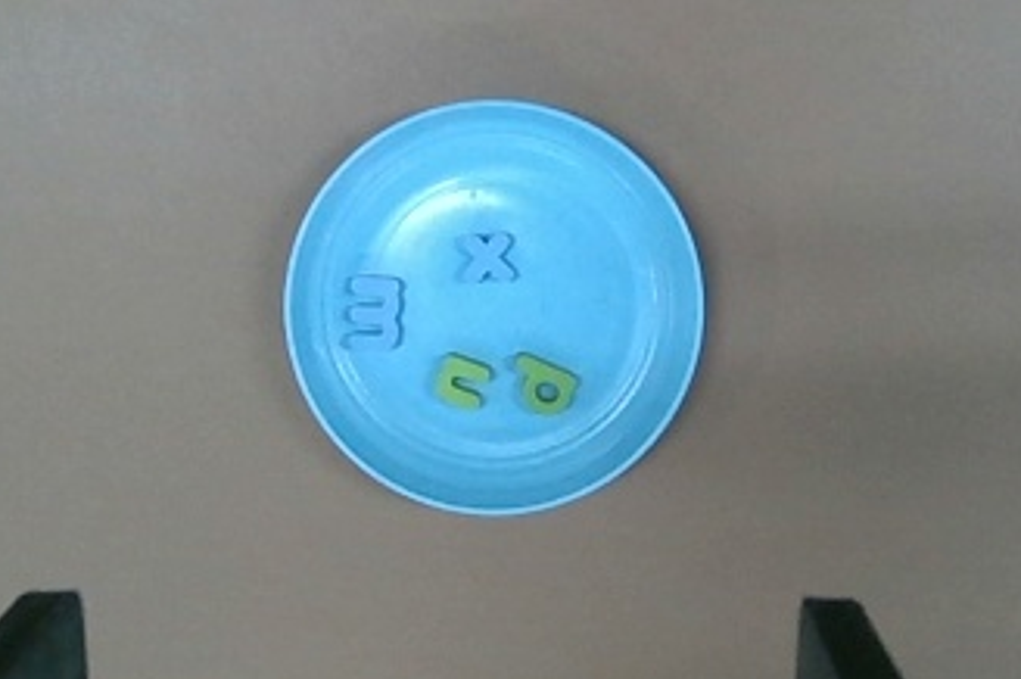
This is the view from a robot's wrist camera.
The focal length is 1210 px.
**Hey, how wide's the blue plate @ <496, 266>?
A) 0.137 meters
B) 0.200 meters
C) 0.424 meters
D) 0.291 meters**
B)

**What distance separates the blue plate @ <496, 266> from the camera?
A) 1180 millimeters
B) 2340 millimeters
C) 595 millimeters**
C)

